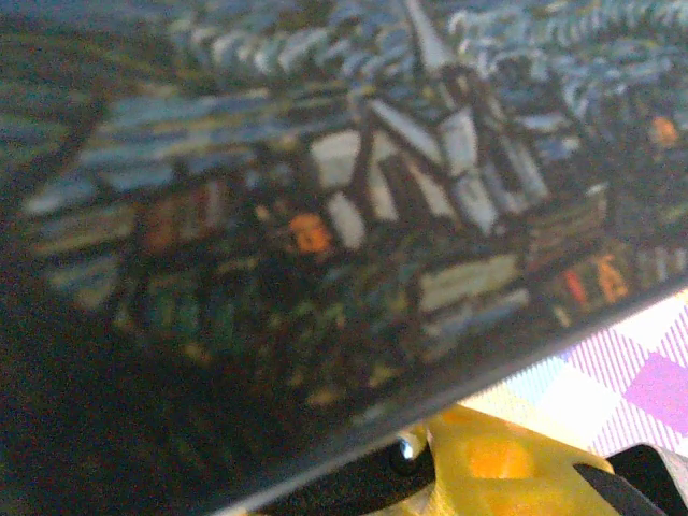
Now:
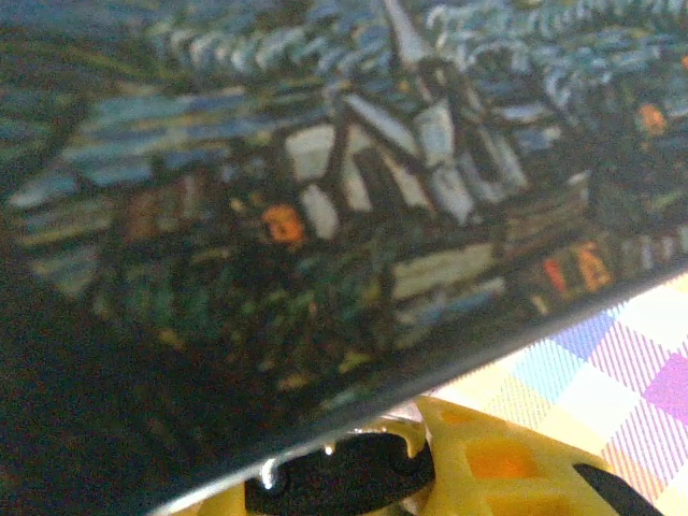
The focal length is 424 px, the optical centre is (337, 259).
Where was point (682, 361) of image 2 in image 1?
[660, 360]
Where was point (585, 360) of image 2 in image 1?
[566, 361]
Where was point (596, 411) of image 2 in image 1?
[577, 412]
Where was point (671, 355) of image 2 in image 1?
[650, 354]
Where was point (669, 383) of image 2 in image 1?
[648, 382]
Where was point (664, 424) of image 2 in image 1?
[644, 423]
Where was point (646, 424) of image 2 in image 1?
[627, 424]
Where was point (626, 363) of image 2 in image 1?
[606, 363]
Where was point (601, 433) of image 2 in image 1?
[582, 435]
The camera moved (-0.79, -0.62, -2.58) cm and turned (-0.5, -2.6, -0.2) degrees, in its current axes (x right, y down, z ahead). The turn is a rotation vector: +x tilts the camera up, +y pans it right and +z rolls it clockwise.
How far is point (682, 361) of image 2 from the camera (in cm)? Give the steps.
In image 1: (660, 360)
Lens distortion: small
Corrected for the turn = (660, 360) rotated by (0.5, 2.6, 0.2) degrees = (690, 361)
Parallax in x = 690 - 682 = 8 px, too small to triangulate
Depth ~ 65.0 cm
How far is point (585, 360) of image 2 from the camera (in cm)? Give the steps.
In image 1: (566, 361)
Lens distortion: small
Corrected for the turn = (566, 361) rotated by (0.5, 2.6, 0.2) degrees = (591, 361)
Parallax in x = 591 - 585 = 6 px, too small to triangulate
Depth ~ 71.0 cm
